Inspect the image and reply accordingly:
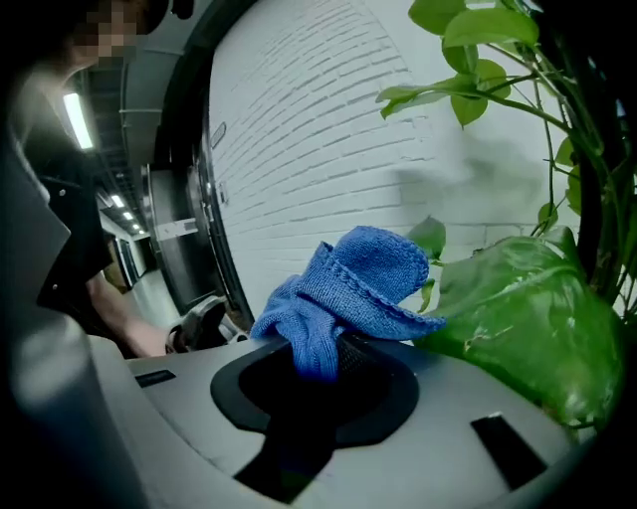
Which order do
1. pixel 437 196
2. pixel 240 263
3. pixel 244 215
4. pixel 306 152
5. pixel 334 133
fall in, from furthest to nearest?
pixel 240 263, pixel 244 215, pixel 306 152, pixel 334 133, pixel 437 196

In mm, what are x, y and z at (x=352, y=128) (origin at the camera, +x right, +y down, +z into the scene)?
(122, -441, 432)

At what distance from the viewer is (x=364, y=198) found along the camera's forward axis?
497 millimetres

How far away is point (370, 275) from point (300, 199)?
632mm

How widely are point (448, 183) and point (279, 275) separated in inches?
36.13

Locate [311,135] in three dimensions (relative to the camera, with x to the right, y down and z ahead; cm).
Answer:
(-2.8, -48.6, 52.3)

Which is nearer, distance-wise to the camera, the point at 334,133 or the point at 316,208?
the point at 334,133

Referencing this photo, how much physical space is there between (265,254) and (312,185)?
0.55 m

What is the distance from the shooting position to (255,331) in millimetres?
95

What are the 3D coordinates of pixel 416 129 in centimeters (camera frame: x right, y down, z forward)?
(29.7, -37.8, 33.0)

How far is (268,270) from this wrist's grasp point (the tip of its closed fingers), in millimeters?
924

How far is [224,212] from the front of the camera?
3.597ft

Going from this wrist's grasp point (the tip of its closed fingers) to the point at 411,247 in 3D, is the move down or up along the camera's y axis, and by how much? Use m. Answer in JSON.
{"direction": "up", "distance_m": 0.058}

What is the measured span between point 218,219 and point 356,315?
4.665 feet

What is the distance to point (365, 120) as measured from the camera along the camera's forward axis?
399mm

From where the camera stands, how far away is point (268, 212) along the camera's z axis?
2.630ft

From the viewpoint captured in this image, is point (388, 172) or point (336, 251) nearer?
point (336, 251)

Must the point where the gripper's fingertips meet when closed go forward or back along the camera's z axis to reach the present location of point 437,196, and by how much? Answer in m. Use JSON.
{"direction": "forward", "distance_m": 0.259}

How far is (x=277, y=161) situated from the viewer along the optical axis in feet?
2.16

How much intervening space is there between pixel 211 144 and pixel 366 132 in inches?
52.55

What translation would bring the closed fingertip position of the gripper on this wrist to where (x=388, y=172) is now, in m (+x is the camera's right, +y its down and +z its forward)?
(0.233, -0.318, 0.318)

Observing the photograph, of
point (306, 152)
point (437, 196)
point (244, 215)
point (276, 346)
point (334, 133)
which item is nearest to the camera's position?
point (276, 346)

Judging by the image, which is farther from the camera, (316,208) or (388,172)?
(316,208)

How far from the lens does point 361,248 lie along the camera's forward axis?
0.294 feet

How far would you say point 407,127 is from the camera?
342 millimetres

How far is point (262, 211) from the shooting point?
0.83 meters

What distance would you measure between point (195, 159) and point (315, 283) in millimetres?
2681
